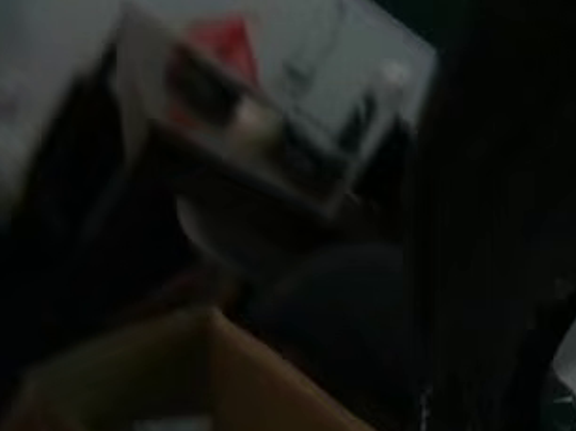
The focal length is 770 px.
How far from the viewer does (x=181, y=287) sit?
93.9 cm

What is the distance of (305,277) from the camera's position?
0.928 metres

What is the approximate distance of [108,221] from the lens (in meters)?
0.950

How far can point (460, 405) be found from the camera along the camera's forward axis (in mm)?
83

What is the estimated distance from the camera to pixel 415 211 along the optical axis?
106 millimetres

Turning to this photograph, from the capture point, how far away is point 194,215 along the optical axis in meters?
0.986

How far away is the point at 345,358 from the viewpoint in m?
0.916

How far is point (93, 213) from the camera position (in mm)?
961

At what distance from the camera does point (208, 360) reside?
79.5cm
